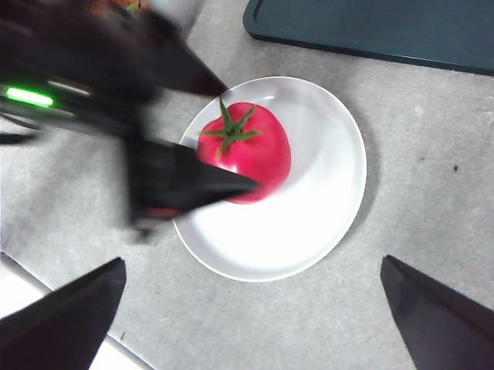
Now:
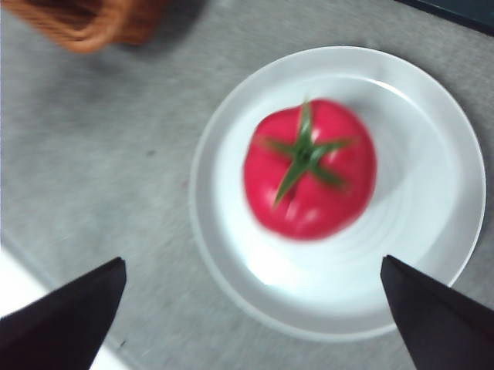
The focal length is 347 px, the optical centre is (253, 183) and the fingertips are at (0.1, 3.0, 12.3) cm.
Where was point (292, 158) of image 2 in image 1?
[224, 136]
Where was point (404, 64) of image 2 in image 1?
[298, 80]
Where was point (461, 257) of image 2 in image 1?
[357, 202]
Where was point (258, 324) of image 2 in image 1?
[229, 292]
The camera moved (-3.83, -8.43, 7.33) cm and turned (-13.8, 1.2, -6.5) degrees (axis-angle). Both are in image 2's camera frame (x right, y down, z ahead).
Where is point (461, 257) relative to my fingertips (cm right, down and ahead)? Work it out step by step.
Match in image 1: (357, 202)
Lens distortion: small
With the camera's turn undone = (357, 202) rotated by (13.8, -1.2, 6.5) degrees = (352, 129)
Disparity in y = 129 - 257 = -128 px
Pixels from centre = 129 - 183 = -54 px
Depth = (focal length * move down - pixels from centre * move ahead) / disparity = (347 * (-8.43) - (-54) * 7.33) / (-128) = (-2925.21 - (-395.82)) / (-128) = -2529.39 / (-128) = 19.8 cm
Right of the camera = (x - centre x) * depth / focal length = (461 - 253) * 19.8 / 347 = 11.9 cm
Down from the camera = (y - centre y) * depth / focal length = (257 - 183) * 19.8 / 347 = 4.2 cm
From the fingertips = (right, down, depth) - fingertips = (11.9, 4.2, 19.8) - (0.1, 3.0, 12.3) = (11.8, 1.2, 7.5) cm
Is that point where the fingertips would close? no
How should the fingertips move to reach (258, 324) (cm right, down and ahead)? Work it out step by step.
Match in image 1: (229, 292)
Lens distortion: small
With the camera's turn undone = (229, 292) rotated by (13.8, -1.2, 6.5) degrees = (216, 202)
Disparity in y = 202 - 324 = -122 px
Pixels from centre = 202 - 183 = 19 px
Depth = (focal length * move down - pixels from centre * move ahead) / disparity = (347 * (-8.43) - 19 * 7.33) / (-122) = (-2925.21 - 139.27) / (-122) = -3064.48 / (-122) = 25.1 cm
Right of the camera = (x - centre x) * depth / focal length = (258 - 253) * 25.1 / 347 = 0.4 cm
Down from the camera = (y - centre y) * depth / focal length = (324 - 183) * 25.1 / 347 = 10.2 cm
From the fingertips = (right, down, depth) - fingertips = (0.4, 10.2, 25.1) - (0.1, 3.0, 12.3) = (0.3, 7.2, 12.8) cm
Is that point where the fingertips would close? no
